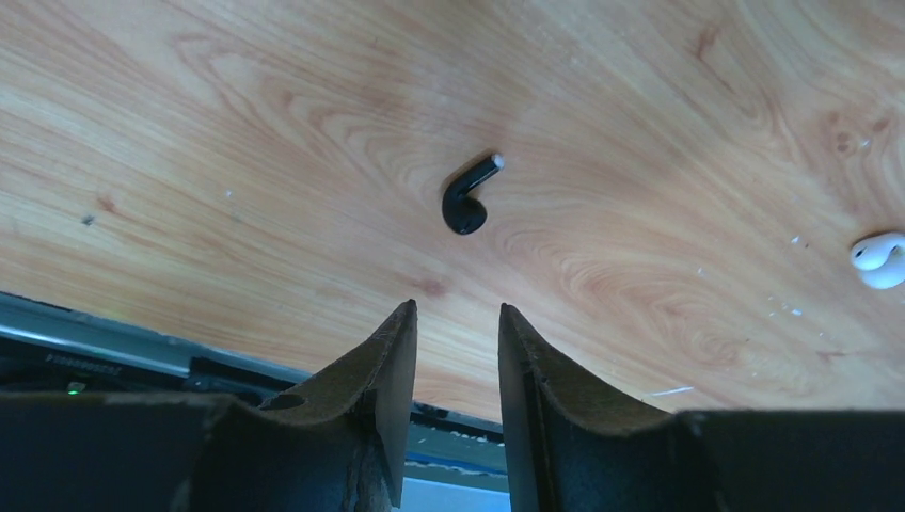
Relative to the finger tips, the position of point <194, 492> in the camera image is lower.
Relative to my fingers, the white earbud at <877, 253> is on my right.
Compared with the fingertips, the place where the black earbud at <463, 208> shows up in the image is higher.
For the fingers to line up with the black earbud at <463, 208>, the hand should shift 2 mm right.
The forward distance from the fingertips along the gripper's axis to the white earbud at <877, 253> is 46 mm.
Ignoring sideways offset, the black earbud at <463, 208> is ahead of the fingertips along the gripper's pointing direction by 42 mm.
